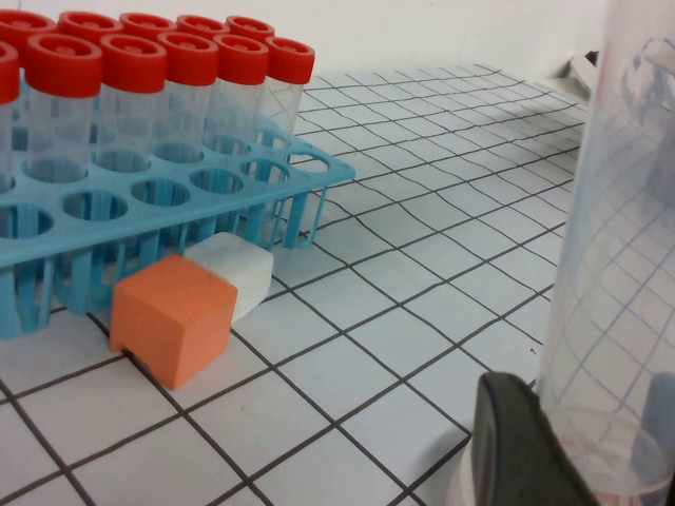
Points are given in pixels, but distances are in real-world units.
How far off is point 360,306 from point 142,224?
0.130 metres

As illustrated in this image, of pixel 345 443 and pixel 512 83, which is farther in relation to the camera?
pixel 512 83

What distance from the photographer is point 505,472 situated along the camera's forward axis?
0.079 metres

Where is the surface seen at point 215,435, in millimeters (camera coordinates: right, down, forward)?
(-49, 68, 251)

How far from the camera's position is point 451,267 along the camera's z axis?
16.52 inches

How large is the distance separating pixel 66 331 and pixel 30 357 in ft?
0.071

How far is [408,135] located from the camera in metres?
0.634

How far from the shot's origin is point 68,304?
291mm

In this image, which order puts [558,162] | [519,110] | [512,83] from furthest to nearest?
[512,83]
[519,110]
[558,162]

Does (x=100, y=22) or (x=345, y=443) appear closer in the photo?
(x=345, y=443)

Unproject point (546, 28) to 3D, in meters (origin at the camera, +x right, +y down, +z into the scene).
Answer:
(0.332, -0.373, 1.043)

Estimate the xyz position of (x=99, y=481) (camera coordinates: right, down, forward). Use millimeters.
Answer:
(-83, 76, 222)

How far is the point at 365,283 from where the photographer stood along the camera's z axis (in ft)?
1.232

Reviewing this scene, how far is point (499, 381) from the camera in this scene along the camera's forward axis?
0.355 feet

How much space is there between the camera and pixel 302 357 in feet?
0.996

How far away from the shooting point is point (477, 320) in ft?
1.215

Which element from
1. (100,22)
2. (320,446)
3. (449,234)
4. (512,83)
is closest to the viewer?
(320,446)

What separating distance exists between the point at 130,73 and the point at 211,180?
0.073 metres

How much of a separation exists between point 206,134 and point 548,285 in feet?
0.795

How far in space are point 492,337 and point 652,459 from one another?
0.248 m

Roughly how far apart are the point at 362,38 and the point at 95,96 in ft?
1.661

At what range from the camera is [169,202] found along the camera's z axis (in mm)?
311

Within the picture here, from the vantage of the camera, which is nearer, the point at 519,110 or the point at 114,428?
the point at 114,428
